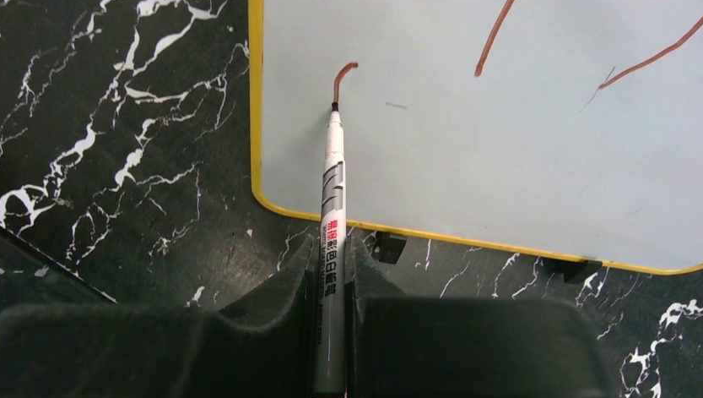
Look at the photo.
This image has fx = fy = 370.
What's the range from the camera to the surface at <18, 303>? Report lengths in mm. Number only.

254

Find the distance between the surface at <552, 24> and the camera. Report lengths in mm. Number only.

146

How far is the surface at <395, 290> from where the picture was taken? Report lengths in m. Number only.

0.090

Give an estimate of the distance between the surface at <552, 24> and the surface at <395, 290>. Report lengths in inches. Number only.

5.1

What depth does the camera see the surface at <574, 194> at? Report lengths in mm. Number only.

224

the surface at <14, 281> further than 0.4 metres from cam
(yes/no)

no

